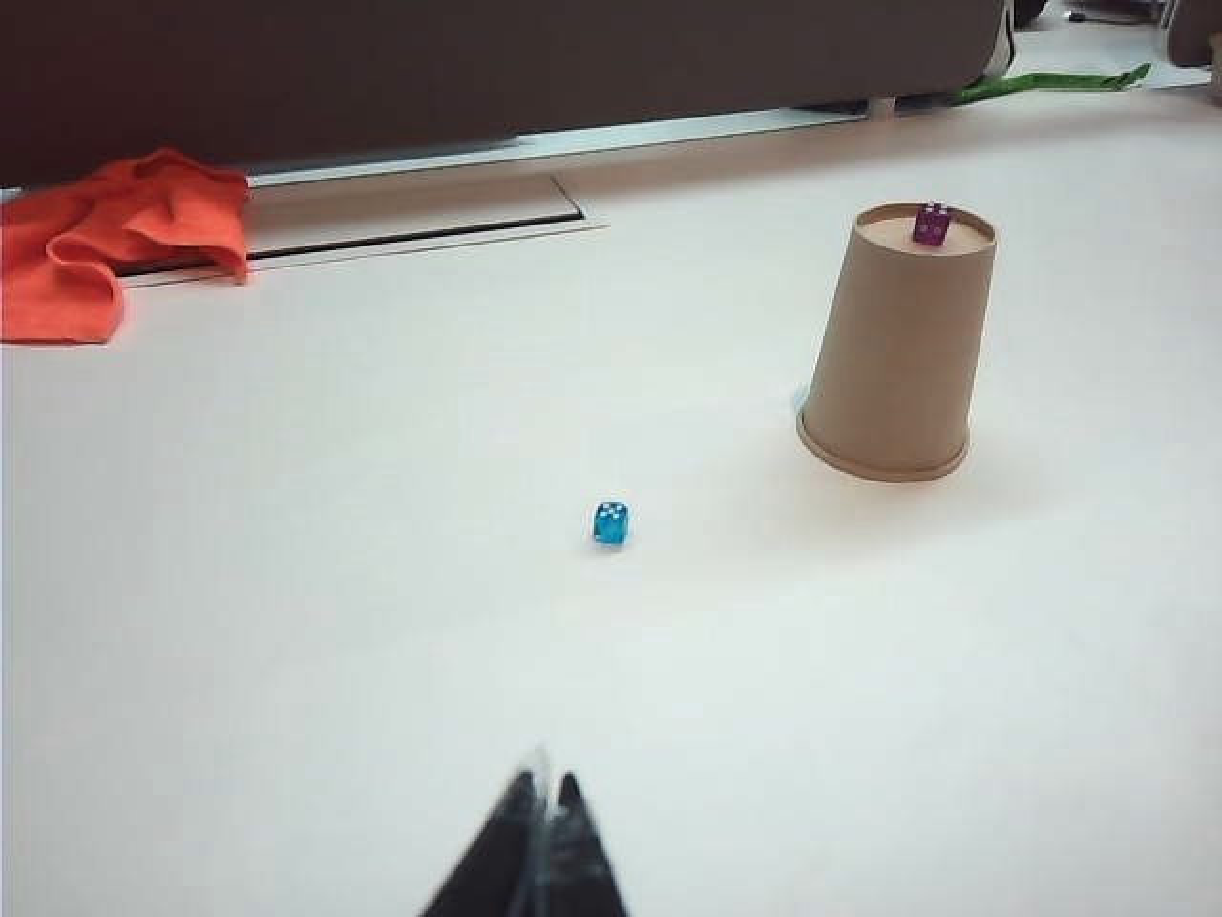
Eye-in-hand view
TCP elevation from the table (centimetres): 13
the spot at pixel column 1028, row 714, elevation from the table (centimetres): 0
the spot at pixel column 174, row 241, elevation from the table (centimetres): 2
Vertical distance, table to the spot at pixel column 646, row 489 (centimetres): 0
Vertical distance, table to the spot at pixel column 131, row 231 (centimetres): 2
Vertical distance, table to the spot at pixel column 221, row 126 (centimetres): 5
